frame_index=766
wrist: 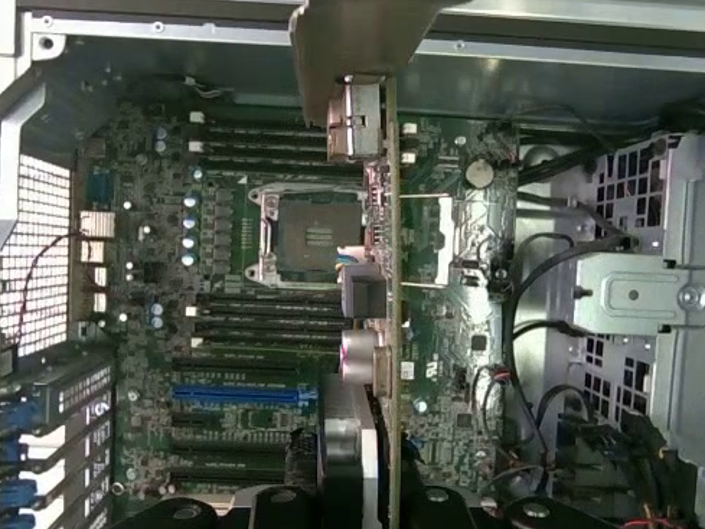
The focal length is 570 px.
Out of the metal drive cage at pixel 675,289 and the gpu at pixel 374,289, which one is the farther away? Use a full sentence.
Between the metal drive cage at pixel 675,289 and the gpu at pixel 374,289, the greater distance from the camera belongs to the metal drive cage.

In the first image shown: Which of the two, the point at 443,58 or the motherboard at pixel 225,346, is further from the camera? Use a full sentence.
When the point at 443,58 and the motherboard at pixel 225,346 are compared by camera distance, the farther is the motherboard at pixel 225,346.

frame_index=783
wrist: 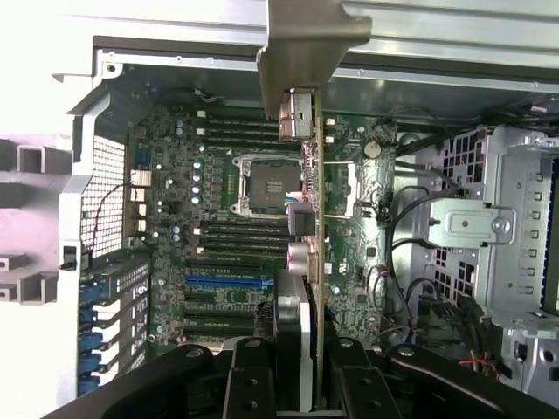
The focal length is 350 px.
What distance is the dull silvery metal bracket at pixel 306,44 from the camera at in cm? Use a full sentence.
The dull silvery metal bracket at pixel 306,44 sits 8.9 centimeters from the camera.

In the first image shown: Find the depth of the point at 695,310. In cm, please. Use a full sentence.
The distance from the camera to the point at 695,310 is 34.6 centimeters.

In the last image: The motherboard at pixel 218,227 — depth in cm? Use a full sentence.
The camera's distance to the motherboard at pixel 218,227 comes out to 40.9 centimeters.

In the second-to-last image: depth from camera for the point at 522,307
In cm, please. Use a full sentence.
Relative to the camera, the point at 522,307 sits at a depth of 42.7 centimeters.

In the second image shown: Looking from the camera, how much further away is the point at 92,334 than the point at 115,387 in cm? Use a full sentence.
The depth of the point at 92,334 exceeds that of the point at 115,387 by 21.1 centimeters.

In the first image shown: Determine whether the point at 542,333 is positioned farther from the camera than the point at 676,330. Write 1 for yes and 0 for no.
1

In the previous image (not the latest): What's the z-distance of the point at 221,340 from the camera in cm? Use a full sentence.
Measured from the camera, the point at 221,340 is 40.3 centimeters away.

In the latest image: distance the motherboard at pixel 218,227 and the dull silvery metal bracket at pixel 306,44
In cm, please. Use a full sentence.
The motherboard at pixel 218,227 and the dull silvery metal bracket at pixel 306,44 sit about 33.5 centimeters from each other.

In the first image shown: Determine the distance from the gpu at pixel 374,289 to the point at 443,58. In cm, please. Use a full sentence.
The segment joining the gpu at pixel 374,289 and the point at 443,58 has a length of 17.8 centimeters.

